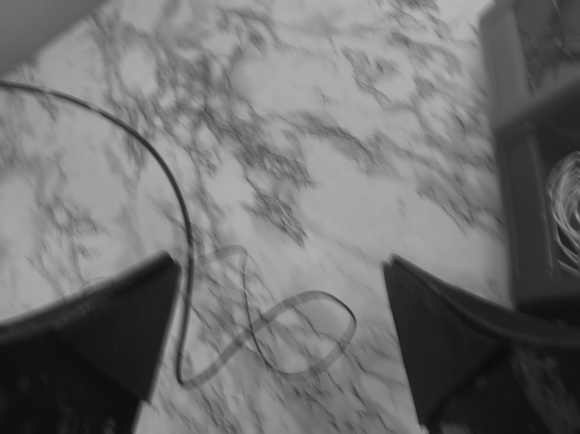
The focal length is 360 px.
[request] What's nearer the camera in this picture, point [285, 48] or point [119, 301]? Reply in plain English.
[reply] Measured from the camera, the closer of point [285, 48] and point [119, 301] is point [119, 301].
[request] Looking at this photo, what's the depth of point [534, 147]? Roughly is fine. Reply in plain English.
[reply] Looking through the camera, point [534, 147] is about 221 millimeters away.
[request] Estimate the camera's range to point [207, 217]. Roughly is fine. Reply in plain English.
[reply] The estimated depth of point [207, 217] from the camera is 326 millimeters.
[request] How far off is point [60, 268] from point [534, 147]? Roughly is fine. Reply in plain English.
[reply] Straight-line distance, point [534, 147] to point [60, 268]: 416 millimeters.
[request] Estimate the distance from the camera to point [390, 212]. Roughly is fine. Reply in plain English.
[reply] The scene depth at point [390, 212] is 278 millimeters.
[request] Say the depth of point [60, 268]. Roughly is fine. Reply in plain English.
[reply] The camera is separated from point [60, 268] by 351 millimeters.
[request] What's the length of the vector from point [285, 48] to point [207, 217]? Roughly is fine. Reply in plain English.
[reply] The distance from point [285, 48] to point [207, 217] is 212 millimeters.
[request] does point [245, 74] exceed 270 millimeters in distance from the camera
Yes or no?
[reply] Yes
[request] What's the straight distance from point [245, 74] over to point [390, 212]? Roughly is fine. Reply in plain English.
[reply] Going straight from point [245, 74] to point [390, 212] covers 233 millimeters.
